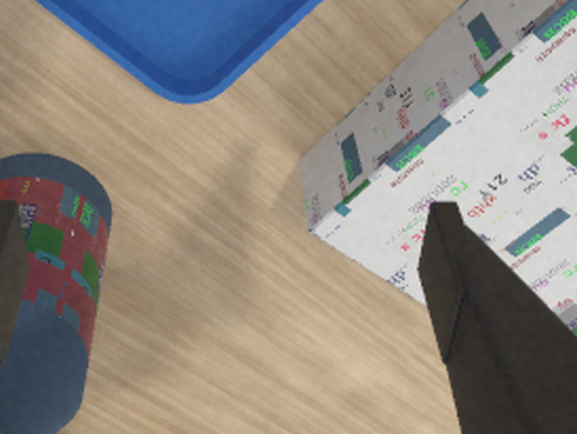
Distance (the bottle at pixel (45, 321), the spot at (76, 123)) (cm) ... 8.0
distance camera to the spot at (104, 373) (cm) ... 37.4
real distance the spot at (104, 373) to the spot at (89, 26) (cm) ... 18.1
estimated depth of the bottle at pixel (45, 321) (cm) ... 23.9
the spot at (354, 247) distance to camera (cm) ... 27.8
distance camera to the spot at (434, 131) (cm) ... 25.0
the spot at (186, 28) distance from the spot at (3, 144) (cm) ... 8.3
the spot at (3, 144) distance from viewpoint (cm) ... 29.1
